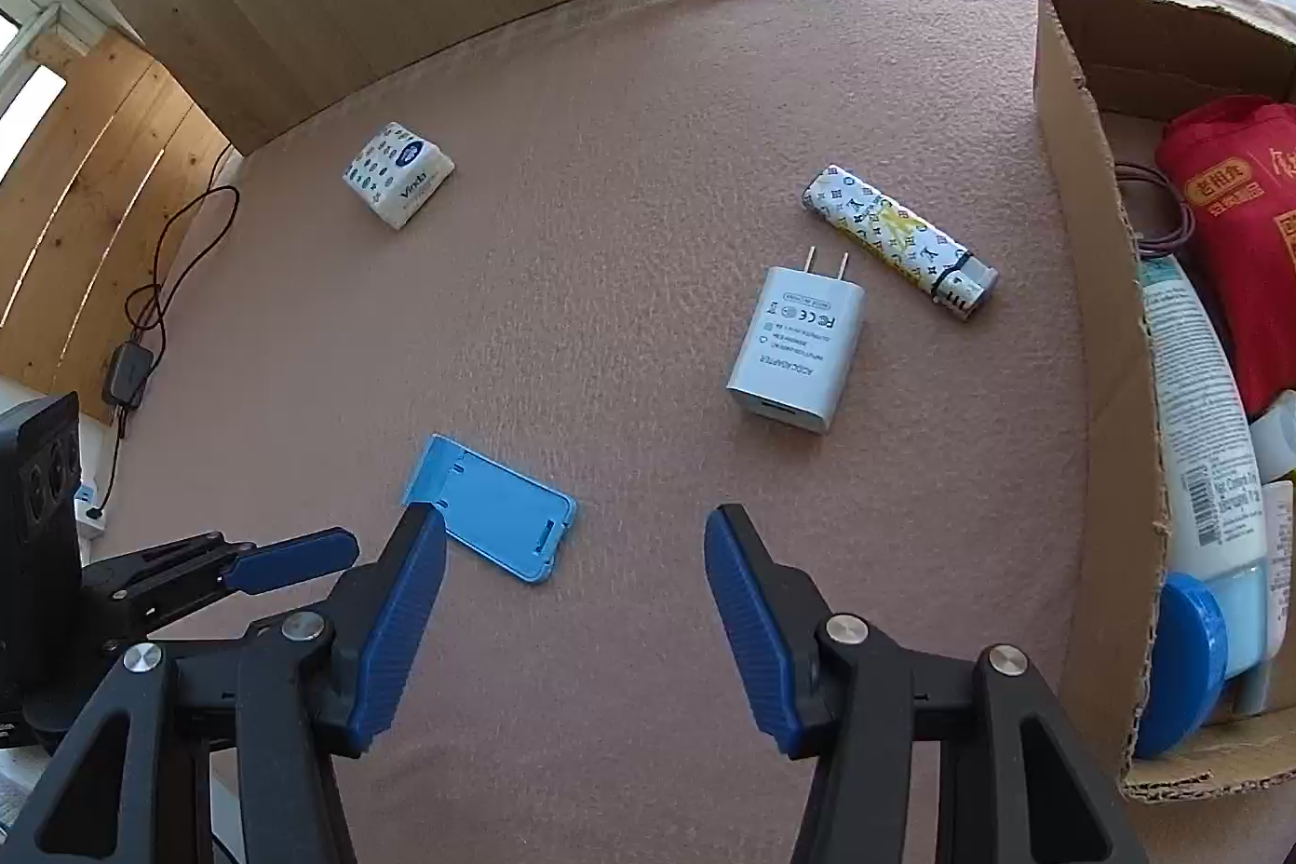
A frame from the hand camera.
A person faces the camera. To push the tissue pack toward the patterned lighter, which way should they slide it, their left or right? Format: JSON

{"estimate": "left"}

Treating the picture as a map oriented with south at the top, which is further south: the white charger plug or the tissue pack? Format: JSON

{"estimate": "the tissue pack"}

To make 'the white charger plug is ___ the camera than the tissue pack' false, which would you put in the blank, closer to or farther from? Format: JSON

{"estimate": "farther from"}

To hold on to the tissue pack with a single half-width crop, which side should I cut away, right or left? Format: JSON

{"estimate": "right"}

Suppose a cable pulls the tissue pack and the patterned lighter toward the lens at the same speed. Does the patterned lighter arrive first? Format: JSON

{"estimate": "yes"}

